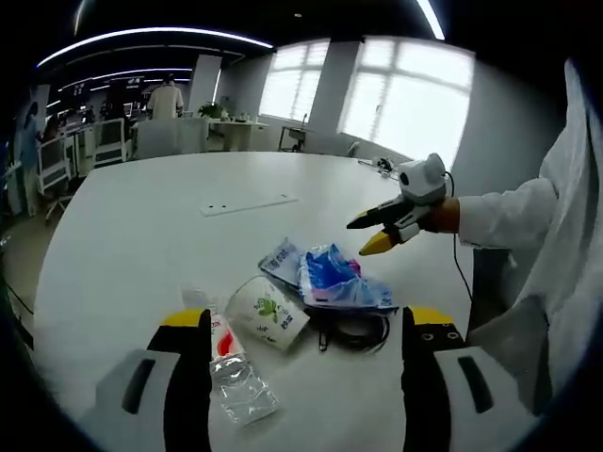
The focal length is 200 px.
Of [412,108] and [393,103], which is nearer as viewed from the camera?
[412,108]

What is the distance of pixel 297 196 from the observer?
62.6cm

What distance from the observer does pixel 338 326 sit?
24.0 cm

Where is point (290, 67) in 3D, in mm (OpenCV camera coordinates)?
(-343, -3261, 3181)

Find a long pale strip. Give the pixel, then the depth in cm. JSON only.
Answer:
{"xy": [247, 203], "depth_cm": 50.7}

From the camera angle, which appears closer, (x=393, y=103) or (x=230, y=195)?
(x=230, y=195)

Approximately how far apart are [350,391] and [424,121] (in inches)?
104.44

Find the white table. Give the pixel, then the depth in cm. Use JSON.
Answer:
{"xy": [141, 226], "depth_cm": 31.7}

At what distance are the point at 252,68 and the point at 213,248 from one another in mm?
5779

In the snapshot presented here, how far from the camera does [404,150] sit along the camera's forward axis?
86.59 inches

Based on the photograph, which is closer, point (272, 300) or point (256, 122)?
point (272, 300)

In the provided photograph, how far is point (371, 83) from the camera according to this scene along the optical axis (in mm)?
2223

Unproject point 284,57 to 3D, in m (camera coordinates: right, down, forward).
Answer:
(-0.510, -3.671, 3.230)

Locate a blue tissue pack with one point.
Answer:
(337, 281)

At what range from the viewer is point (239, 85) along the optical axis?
4.505m

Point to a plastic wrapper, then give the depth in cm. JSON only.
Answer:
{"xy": [236, 368], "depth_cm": 13.8}

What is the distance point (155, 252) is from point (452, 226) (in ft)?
1.711

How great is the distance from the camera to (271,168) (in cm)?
84.2

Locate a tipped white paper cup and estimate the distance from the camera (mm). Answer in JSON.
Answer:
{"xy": [272, 315], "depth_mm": 192}

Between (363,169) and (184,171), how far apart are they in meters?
1.173

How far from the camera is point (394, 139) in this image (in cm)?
226.6

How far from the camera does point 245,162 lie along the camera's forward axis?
837 millimetres
